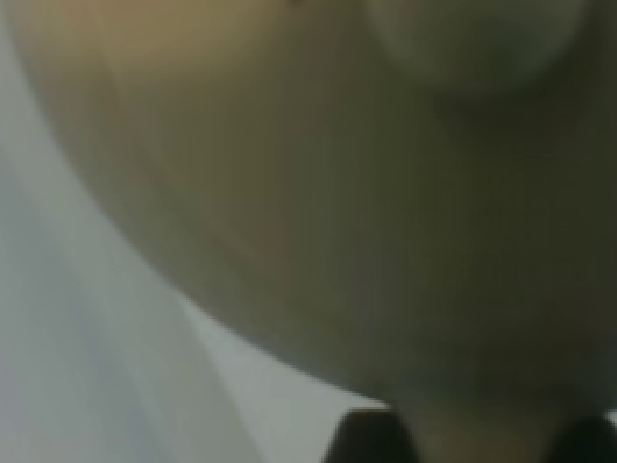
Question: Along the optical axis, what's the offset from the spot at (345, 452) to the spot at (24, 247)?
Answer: 12.6 inches

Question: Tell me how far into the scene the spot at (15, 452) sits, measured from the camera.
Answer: 17.6 inches

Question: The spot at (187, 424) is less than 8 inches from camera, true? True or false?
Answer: false

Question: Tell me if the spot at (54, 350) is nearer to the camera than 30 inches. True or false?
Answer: true

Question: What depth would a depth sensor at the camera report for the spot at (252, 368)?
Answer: 15.8 inches

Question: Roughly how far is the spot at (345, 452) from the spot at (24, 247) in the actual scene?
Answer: 13.1 inches

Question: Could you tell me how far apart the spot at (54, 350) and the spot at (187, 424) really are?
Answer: 1.8 inches

